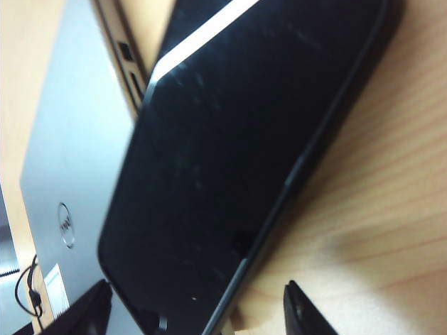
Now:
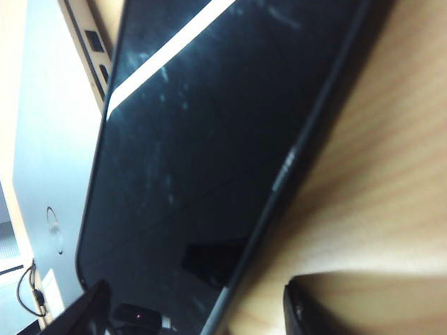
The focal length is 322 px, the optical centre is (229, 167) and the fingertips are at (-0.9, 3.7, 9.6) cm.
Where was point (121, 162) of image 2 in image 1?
[152, 156]
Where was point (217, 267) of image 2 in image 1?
[238, 240]
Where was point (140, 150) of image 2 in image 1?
[171, 145]
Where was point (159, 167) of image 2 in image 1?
[188, 158]
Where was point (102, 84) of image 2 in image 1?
[131, 88]
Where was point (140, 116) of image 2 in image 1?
[173, 115]
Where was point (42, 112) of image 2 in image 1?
[65, 114]
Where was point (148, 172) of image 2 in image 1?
[177, 162]
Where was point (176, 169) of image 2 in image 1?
[203, 162]
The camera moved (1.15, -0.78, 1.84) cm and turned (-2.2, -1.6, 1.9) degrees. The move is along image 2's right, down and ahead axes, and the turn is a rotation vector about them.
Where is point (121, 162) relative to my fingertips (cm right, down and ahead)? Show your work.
Same point in image 1: (152, 156)
Lens distortion: small
Corrected for the turn = (152, 156) rotated by (2.2, 1.6, -1.9) degrees = (161, 146)
Shift in x = 161 − 121 = 40 px
Pixels from centre = 161 − 229 = -68 px
Depth = (focal length × move right − pixels from centre × move ahead) / shift = (322 × 1.15 − (-68) × 1.84) / 40 = (370.3 − (-125.12)) / 40 = 495.42 / 40 = 12.4 cm
Right of the camera = (x − centre x) × depth / focal length = (121 − 229) × 12.4 / 322 = -4.2 cm
Down from the camera = (y − centre y) × depth / focal length = (162 − 167) × 12.4 / 322 = -0.2 cm
Offset = (right, down, depth) − fingertips = (-4.2, -0.2, 12.4) − (-0.9, 3.7, 9.6) = (-3.3, -3.9, 2.8) cm
Between the fingers? no
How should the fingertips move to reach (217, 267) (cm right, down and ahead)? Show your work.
Same point in image 1: (238, 240)
Lens distortion: small
Corrected for the turn = (238, 240) rotated by (2.2, 1.6, -1.9) degrees = (249, 227)
Shift in y = 227 − 267 = -40 px
Pixels from centre = 227 − 167 = 60 px
Depth = (focal length × move down − pixels from centre × move ahead) / shift = (322 × (-0.78) − 60 × 1.84) / (-40) = (-251.16 − 110.4) / (-40) = -361.56 / (-40) = 9.0 cm
Right of the camera = (x − centre x) × depth / focal length = (217 − 229) × 9.0 / 322 = -0.3 cm
Down from the camera = (y − centre y) × depth / focal length = (267 − 167) × 9.0 / 322 = 2.8 cm
Offset = (right, down, depth) − fingertips = (-0.3, 2.8, 9.0) − (-0.9, 3.7, 9.6) = (0.6, -0.9, -0.6) cm
Between the fingers? maybe
